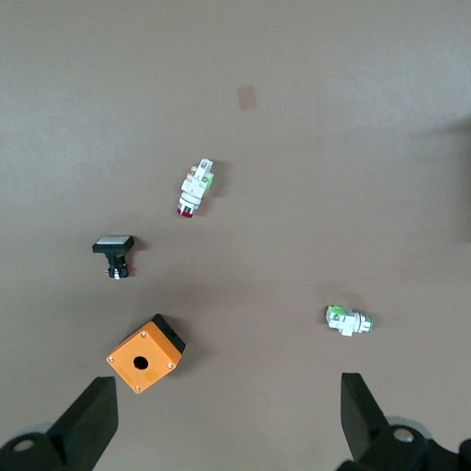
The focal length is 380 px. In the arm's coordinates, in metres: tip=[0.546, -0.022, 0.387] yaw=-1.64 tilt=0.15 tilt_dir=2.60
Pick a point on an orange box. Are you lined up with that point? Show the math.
Orange box: pixel (144, 355)
Where the gripper would land: (266, 223)
Gap right in the picture ≈ -0.171 m
Gap up in the picture ≈ -0.178 m
Picture right, in the arm's axes = (cos(yaw), sin(yaw)) = (cos(-1.64), sin(-1.64)) = (-0.069, -0.998)
Picture up, in the arm's axes = (-sin(yaw), cos(yaw)) = (0.998, -0.069)
Move = gap right * picture right + gap up * picture up = -0.171 * (-0.069, -0.998) + (-0.178) * (0.998, -0.069) = (-0.166, 0.183) m
Target = tip + move = (0.546, -0.022) + (-0.166, 0.183) = (0.380, 0.161) m
Length of the move = sqrt((-0.166)^2 + 0.183^2) = 0.247 m
Lined up (within 0.02 m)? 0.247 >= 0.02, so no
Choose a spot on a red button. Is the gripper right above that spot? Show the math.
Red button: pixel (194, 189)
Where the gripper would land: (266, 223)
Gap right in the picture ≈ -0.095 m
Gap up in the picture ≈ 0.052 m
Picture right, in the arm's axes = (cos(yaw), sin(yaw)) = (cos(-1.64), sin(-1.64)) = (-0.069, -0.998)
Picture up, in the arm's axes = (-sin(yaw), cos(yaw)) = (0.998, -0.069)
Move = gap right * picture right + gap up * picture up = -0.095 * (-0.069, -0.998) + 0.052 * (0.998, -0.069) = (0.058, 0.091) m
Target = tip + move = (0.546, -0.022) + (0.058, 0.091) = (0.604, 0.069) m
Length of the move = sqrt(0.058^2 + 0.091^2) = 0.108 m
Lined up (within 0.02 m)? 0.108 >= 0.02, so no
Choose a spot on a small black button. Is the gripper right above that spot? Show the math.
Small black button: pixel (115, 252)
Where the gripper would land: (266, 223)
Gap right in the picture ≈ -0.212 m
Gap up in the picture ≈ -0.035 m
Picture right, in the arm's axes = (cos(yaw), sin(yaw)) = (cos(-1.64), sin(-1.64)) = (-0.069, -0.998)
Picture up, in the arm's axes = (-sin(yaw), cos(yaw)) = (0.998, -0.069)
Move = gap right * picture right + gap up * picture up = -0.212 * (-0.069, -0.998) + (-0.035) * (0.998, -0.069) = (-0.020, 0.214) m
Target = tip + move = (0.546, -0.022) + (-0.020, 0.214) = (0.526, 0.192) m
Length of the move = sqrt((-0.020)^2 + 0.214^2) = 0.215 m
Lined up (within 0.02 m)? 0.215 >= 0.02, so no
